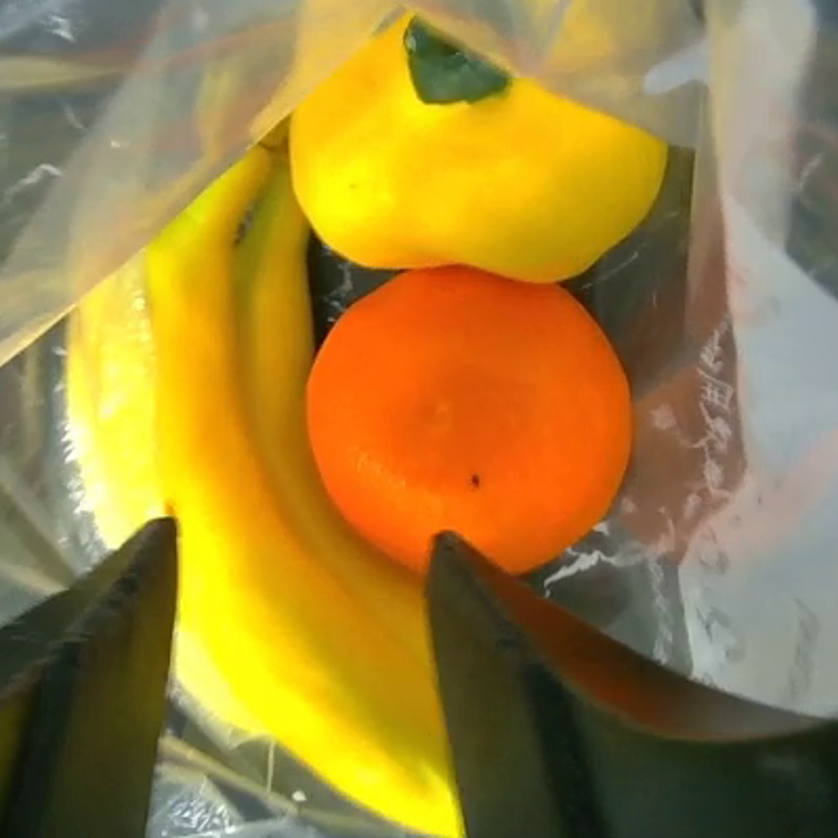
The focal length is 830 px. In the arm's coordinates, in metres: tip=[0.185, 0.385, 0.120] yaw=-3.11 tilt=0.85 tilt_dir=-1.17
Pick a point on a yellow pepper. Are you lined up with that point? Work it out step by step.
Yellow pepper: at (433, 158)
Going straight down, the gripper lands at: (429, 473)
Error right in the picture ≈ 0.021 m
Error up in the picture ≈ 0.070 m
Picture right, in the arm's axes = (cos(yaw), sin(yaw)) = (cos(-3.11), sin(-3.11)) = (-1.000, -0.032)
Picture up, in the arm's axes = (-sin(yaw), cos(yaw)) = (0.032, -1.000)
Move = error right × picture right + error up × picture up = 0.021 × (-1.000, -0.032) + 0.070 × (0.032, -1.000) = (-0.019, -0.071) m
Target = tip + move = (0.185, 0.385) + (-0.019, -0.071) = (0.166, 0.314) m
Length of the move = √((-0.019)² + (-0.071)²) = 0.073 m
Lined up (within 0.02 m)? 0.073 ≥ 0.02, so no
